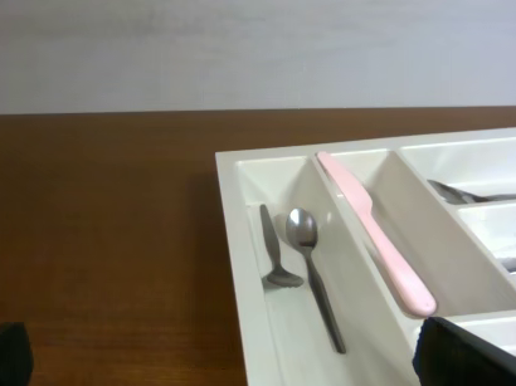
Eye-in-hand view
Find the left/right offset of the spoon at pixel (302, 226) relative to the tips of the gripper.
6.8 centimeters to the right.

Estimate how far the white plastic cutlery tray at pixel (310, 384) sits to the left or right of the gripper tips.
5.3 centimeters to the right.

How far does the TCP still need to travel forward to reach the level of the spoon at pixel (302, 226)?
About 25.1 centimeters.

Which way in the onboard image, up or down, gets the tool pointing at the white plastic cutlery tray at pixel (310, 384)?
Down.

Give the depth of the white plastic cutlery tray at pixel (310, 384) relative to the camera.
About 25.8 centimeters.

